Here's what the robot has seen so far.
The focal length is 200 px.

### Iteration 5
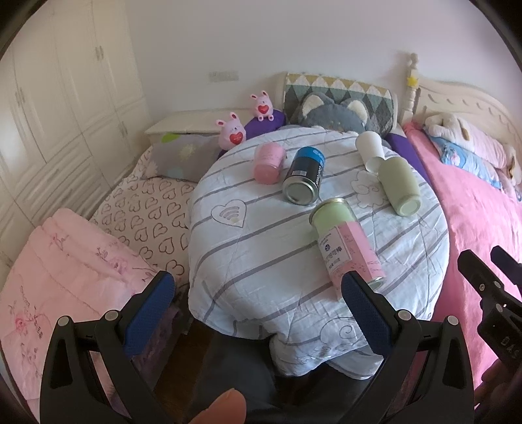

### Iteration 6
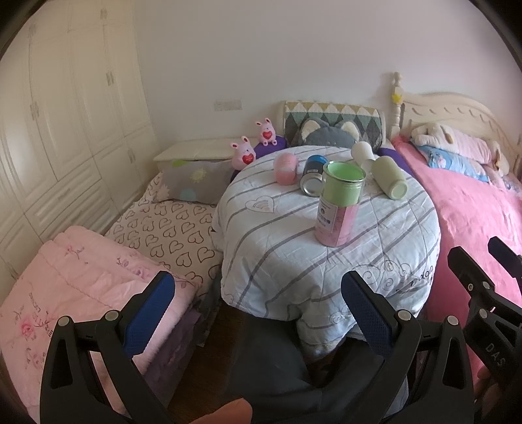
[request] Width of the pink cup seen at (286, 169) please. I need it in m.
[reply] ~0.058 m
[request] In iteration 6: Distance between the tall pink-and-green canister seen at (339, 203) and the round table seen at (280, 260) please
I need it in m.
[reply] ~0.136 m
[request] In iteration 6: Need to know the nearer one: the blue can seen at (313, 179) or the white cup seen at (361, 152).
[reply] The blue can
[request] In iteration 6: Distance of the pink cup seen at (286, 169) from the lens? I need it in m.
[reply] ~0.469 m
